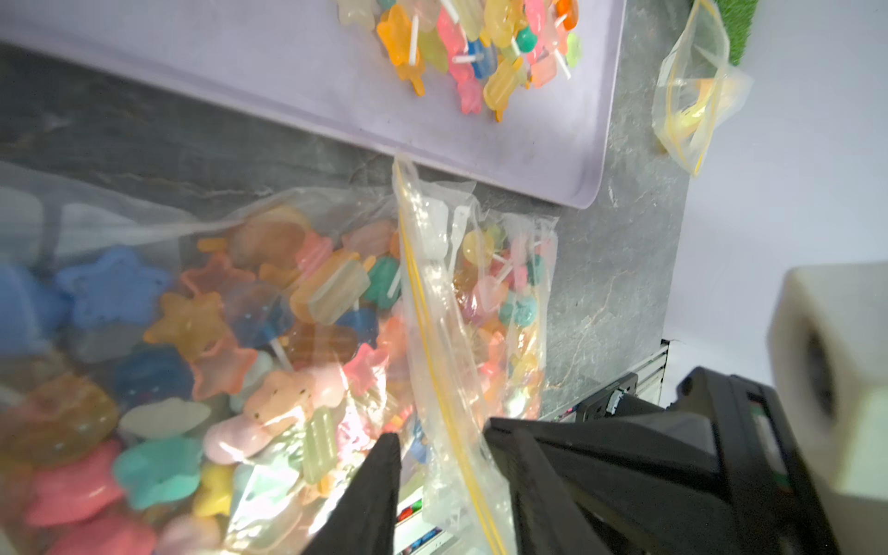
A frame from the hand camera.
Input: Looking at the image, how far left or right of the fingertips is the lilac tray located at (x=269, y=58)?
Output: left: 0.065 meters
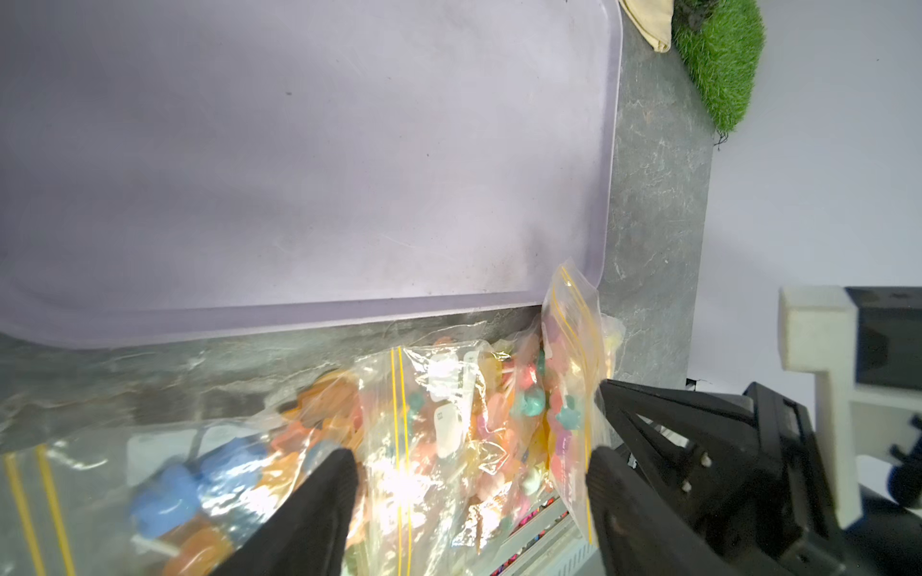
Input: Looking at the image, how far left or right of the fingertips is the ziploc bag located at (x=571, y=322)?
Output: right: 0.077 meters
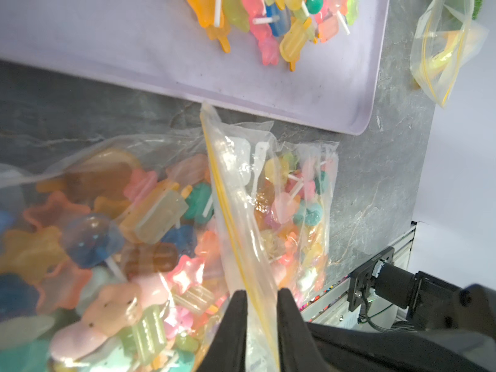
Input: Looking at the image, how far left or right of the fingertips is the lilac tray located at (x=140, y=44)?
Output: left: 0.057 meters
